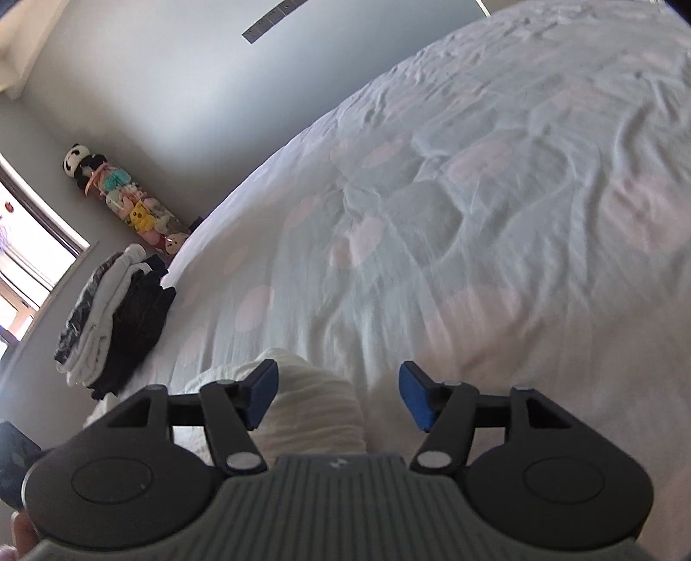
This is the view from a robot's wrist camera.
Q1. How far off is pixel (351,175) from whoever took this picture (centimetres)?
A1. 44.6 centimetres

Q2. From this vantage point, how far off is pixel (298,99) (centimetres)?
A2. 156.6 centimetres

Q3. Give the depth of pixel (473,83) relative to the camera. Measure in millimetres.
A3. 386 millimetres

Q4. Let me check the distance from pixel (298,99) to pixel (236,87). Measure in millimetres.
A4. 369 millimetres

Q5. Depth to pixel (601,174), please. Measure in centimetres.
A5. 16.5 centimetres

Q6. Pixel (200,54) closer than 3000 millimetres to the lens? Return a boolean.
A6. True

